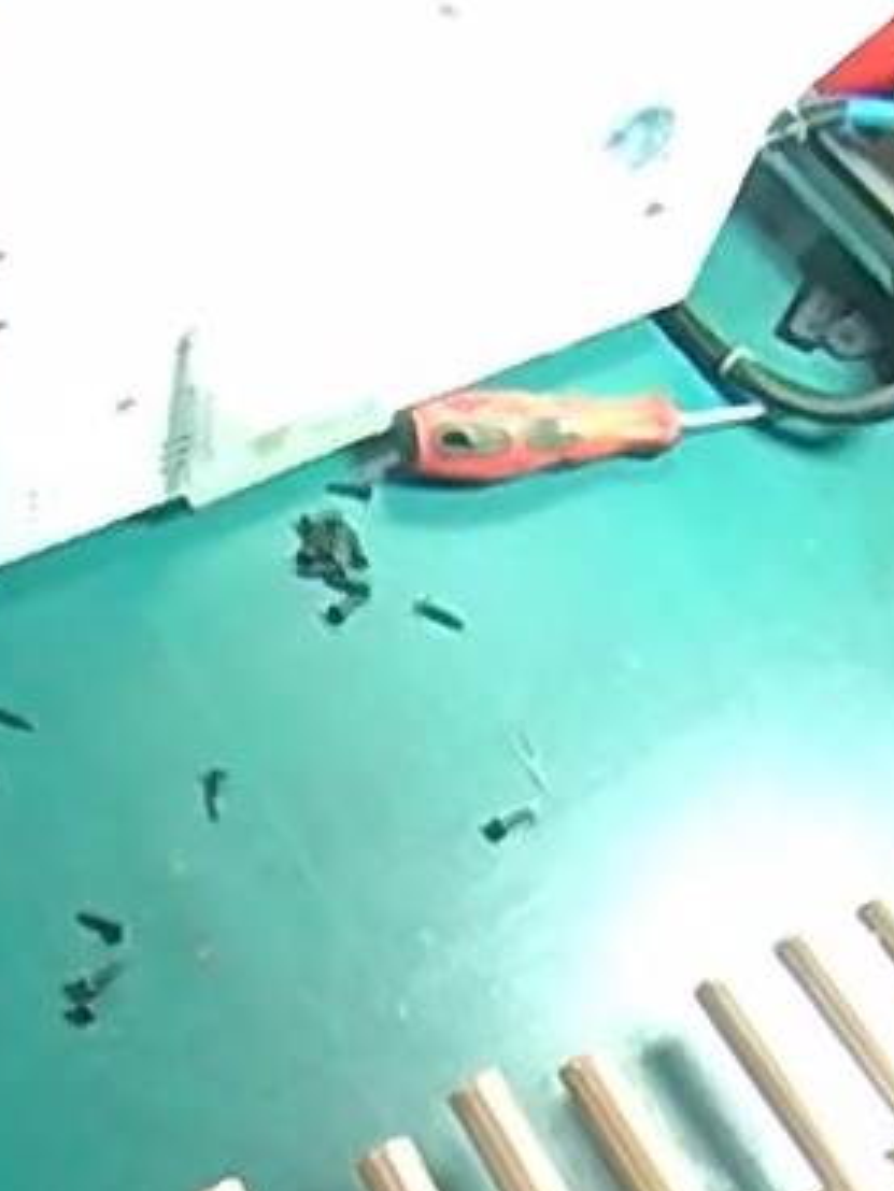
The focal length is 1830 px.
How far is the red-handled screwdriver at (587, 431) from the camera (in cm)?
67.0
